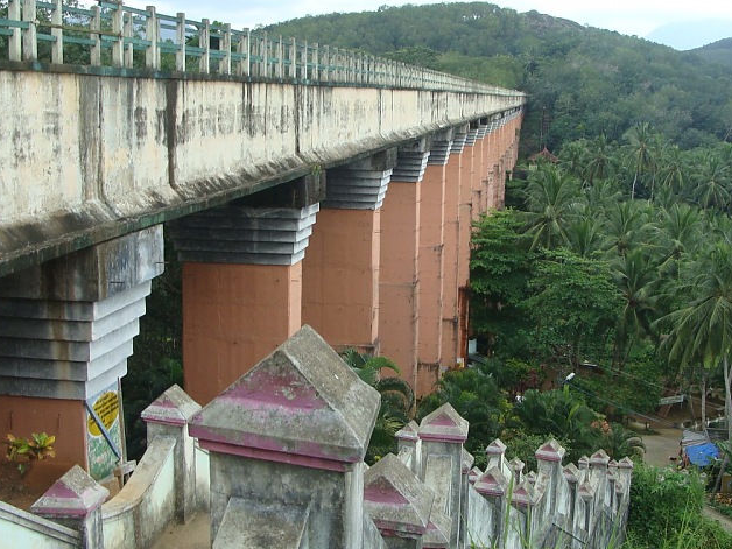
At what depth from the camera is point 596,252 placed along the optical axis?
31454mm

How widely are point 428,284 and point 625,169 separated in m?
37.0

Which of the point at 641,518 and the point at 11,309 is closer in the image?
the point at 11,309

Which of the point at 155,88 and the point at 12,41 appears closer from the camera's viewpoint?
the point at 12,41

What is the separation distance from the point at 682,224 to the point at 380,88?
75.2 feet

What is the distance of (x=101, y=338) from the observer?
309 inches

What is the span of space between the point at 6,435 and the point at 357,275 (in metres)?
9.90

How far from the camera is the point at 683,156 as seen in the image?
197ft

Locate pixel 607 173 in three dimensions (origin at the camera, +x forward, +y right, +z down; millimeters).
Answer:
(58596, 15227, -6385)

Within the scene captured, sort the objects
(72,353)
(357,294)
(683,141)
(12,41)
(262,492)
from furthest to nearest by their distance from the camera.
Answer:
1. (683,141)
2. (357,294)
3. (72,353)
4. (12,41)
5. (262,492)

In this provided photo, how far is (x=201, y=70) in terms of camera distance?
939cm

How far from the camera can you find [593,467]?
15106 millimetres

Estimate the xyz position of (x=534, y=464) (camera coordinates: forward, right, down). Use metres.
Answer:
(18.13, 3.28, 3.70)

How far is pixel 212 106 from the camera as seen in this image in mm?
9280

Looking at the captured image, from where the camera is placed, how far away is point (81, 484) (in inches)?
217

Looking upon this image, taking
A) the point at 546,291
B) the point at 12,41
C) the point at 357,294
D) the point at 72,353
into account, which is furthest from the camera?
the point at 546,291

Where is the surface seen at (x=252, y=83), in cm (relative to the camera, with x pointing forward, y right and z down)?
(1029, -125, -211)

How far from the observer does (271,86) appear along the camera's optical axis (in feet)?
35.7

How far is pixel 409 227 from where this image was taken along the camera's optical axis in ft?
69.6

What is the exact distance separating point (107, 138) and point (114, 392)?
2384 millimetres

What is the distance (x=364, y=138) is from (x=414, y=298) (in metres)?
6.69

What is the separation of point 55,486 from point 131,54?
12.8 feet

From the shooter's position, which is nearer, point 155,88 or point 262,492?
point 262,492
